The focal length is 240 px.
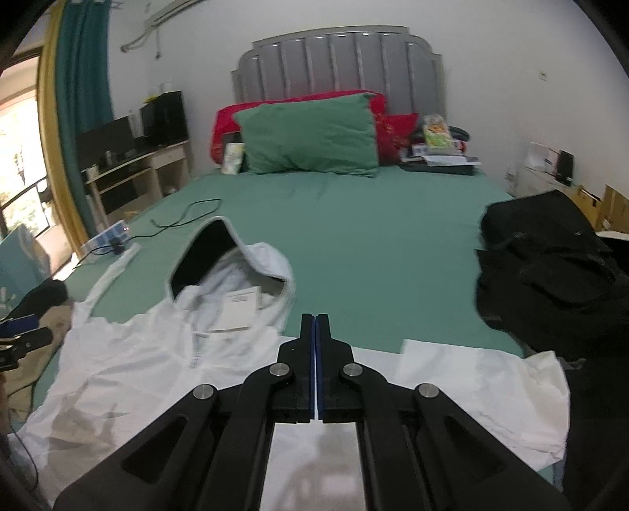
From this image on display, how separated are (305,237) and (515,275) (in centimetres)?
41.6

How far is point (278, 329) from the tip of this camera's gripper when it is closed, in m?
0.192

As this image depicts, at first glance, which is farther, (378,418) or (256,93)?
(256,93)

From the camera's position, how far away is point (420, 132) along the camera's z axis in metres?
1.005

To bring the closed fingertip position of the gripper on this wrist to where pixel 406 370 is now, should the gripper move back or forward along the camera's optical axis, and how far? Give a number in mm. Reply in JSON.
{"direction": "forward", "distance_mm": 107}

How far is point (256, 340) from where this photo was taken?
28.6 cm

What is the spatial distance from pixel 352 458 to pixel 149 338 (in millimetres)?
323

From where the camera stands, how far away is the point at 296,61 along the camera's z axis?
1224 millimetres

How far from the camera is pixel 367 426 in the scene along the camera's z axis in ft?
0.174

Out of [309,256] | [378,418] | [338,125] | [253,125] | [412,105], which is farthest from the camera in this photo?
[412,105]

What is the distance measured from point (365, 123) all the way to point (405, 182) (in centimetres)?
30.1

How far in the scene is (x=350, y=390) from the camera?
2.83 inches

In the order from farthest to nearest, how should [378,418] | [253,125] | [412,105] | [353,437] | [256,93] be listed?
[256,93] > [412,105] > [253,125] > [353,437] > [378,418]

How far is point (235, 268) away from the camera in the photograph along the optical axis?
0.434 m

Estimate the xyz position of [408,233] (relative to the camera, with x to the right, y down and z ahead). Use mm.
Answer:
(205, -60, 498)

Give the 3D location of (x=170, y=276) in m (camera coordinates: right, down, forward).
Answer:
(-0.253, 0.028, 0.372)

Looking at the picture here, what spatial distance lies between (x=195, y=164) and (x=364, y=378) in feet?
7.350

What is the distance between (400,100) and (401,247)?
53.52 inches

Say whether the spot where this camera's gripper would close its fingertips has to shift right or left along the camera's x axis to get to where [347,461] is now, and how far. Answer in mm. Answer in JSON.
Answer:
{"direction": "right", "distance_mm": 29}

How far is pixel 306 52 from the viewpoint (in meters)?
1.173

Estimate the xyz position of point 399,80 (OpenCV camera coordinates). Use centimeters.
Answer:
(54.8, -116.5, 116.9)

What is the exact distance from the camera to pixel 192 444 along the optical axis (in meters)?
0.043

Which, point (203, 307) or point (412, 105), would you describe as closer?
point (203, 307)

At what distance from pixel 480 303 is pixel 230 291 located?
15.71 inches

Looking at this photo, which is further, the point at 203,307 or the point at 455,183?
the point at 455,183

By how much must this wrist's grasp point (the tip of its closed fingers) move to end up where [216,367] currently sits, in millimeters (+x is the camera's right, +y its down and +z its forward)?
(-122, 95, 133)

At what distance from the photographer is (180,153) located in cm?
159.2
